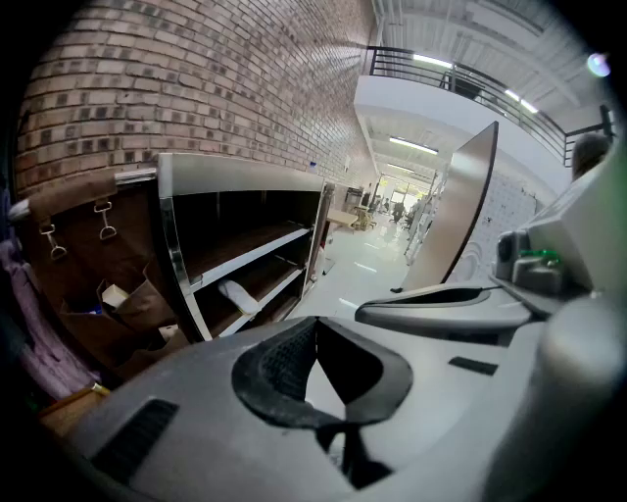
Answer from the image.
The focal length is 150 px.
[INFO] d(the surface at (x=326, y=298), the slipper at (x=239, y=295)): 1048 mm
[INFO] d(the surface at (x=264, y=304), the surface at (x=277, y=153)): 1079 mm
[INFO] d(the surface at (x=198, y=181), the surface at (x=319, y=134)): 1678 mm
[INFO] d(the surface at (x=334, y=153), the surface at (x=231, y=144)): 1682 mm
[INFO] depth to the slipper at (x=239, y=295): 662 mm
